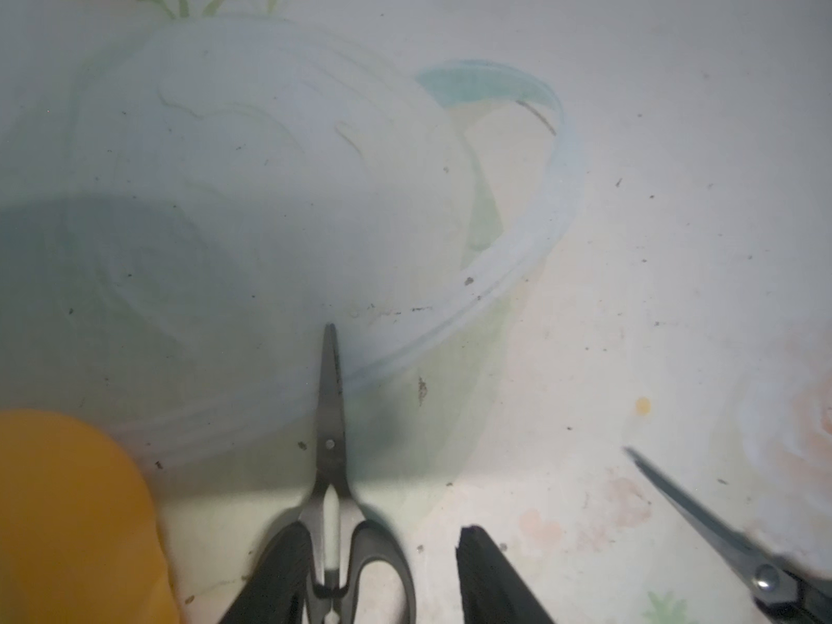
Would a 3 cm advance of the TCP along its approach vector fall short of the scissors seen at 793,596?
Answer:
nope
Move the end effector until it points at the scissors seen at 793,596 — how far in each direction, sideways and vertical? Answer in a sentence.
Answer:
The end effector points straight at the scissors seen at 793,596 after shifting 16.0 cm to the right and 6.0 cm down.
